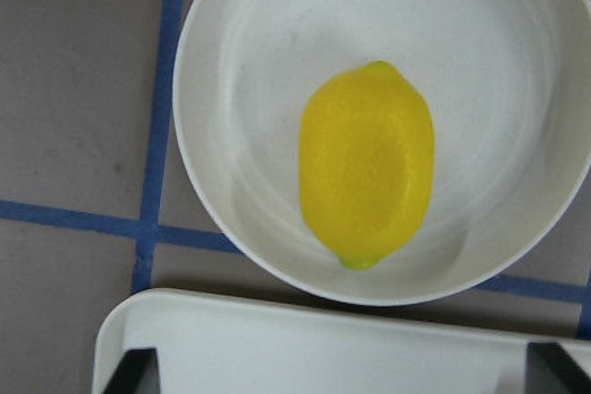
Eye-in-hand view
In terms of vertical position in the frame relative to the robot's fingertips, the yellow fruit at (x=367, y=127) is further up.
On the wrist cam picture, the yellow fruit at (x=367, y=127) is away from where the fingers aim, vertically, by 2.1 in up.
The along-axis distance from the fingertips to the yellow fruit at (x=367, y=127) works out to 3.8 in.
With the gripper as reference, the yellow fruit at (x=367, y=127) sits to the right.
